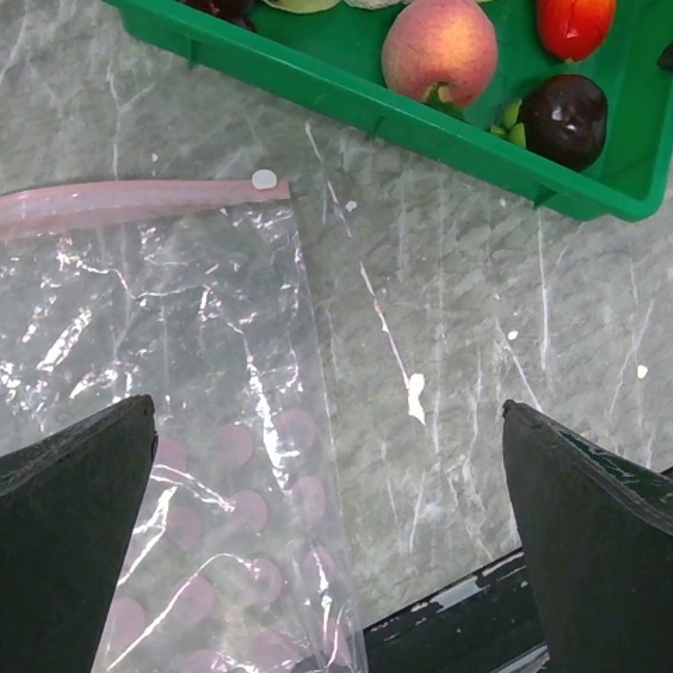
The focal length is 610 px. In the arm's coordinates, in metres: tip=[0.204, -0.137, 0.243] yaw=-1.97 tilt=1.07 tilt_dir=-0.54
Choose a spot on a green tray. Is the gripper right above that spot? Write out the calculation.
Green tray: at (328, 73)
Going straight down, the gripper lands at: (244, 426)
Error right in the image: about 0.033 m
Error up in the image: about 0.199 m
Image right, in the arm's axes = (cos(yaw), sin(yaw)) = (cos(-1.97), sin(-1.97)) = (-0.389, -0.921)
Image up, in the arm's axes = (-sin(yaw), cos(yaw)) = (0.921, -0.389)
Move = error right * image right + error up * image up = 0.033 * (-0.389, -0.921) + 0.199 * (0.921, -0.389) = (0.170, -0.108) m
New position = tip + move = (0.204, -0.137) + (0.170, -0.108) = (0.374, -0.245) m
Length of the move = sqrt(0.170^2 + (-0.108)^2) = 0.201 m
Lined up (within 0.02 m)? 0.201 >= 0.02, so no
